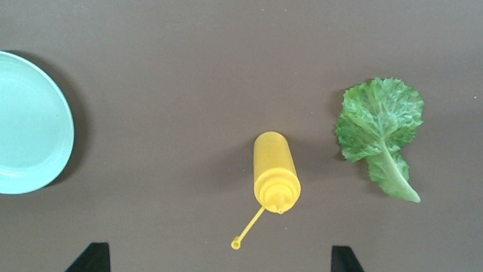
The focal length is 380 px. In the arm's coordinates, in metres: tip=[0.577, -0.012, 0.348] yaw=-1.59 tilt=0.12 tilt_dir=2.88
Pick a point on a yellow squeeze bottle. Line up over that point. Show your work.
Yellow squeeze bottle: at (276, 169)
Spot straight below the gripper: (245, 100)
Offset right in the picture ≈ 0.034 m
Offset up in the picture ≈ -0.046 m
Picture right, in the arm's axes = (cos(yaw), sin(yaw)) = (cos(-1.59), sin(-1.59)) = (-0.019, -1.000)
Picture up, in the arm's axes = (-sin(yaw), cos(yaw)) = (1.000, -0.019)
Move = offset right * picture right + offset up * picture up = 0.034 * (-0.019, -1.000) + (-0.046) * (1.000, -0.019) = (-0.047, -0.033) m
New position = tip + move = (0.577, -0.012) + (-0.047, -0.033) = (0.530, -0.045) m
Length of the move = sqrt((-0.047)^2 + (-0.033)^2) = 0.057 m
Lined up to begin with (within 0.02 m)? 0.057 >= 0.02, so no
